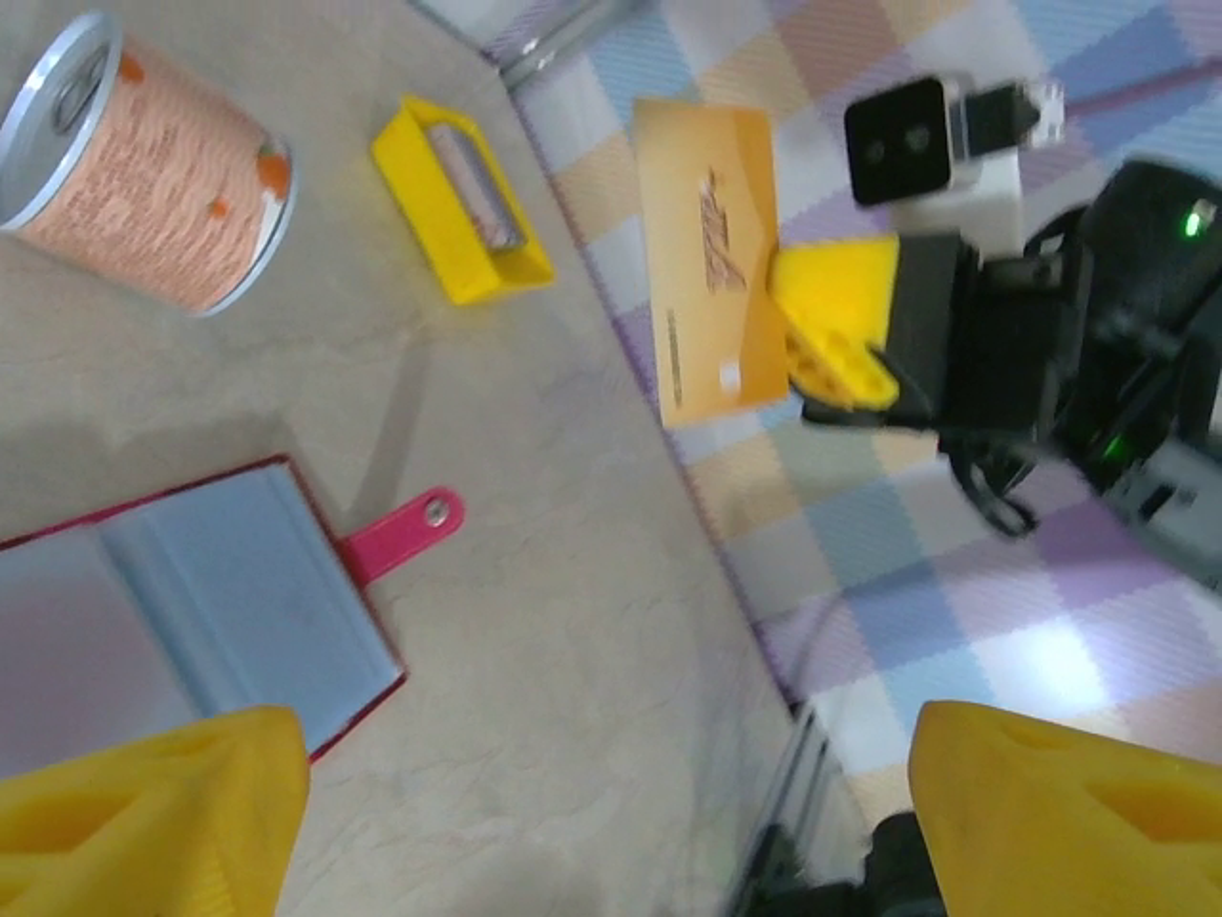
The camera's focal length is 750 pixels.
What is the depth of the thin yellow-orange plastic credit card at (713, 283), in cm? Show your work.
Physical size ≈ 8.5 cm
Endpoints: (701, 104), (722, 415)
Size in the image = sqrt((722 - 701)^2 + (415 - 104)^2) = 312 px
Depth = focal length * physical size / size in the image = 750 * 8.5 / 312 = 20.4 cm
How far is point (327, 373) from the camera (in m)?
0.348
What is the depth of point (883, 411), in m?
0.253
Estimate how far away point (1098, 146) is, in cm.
63.5
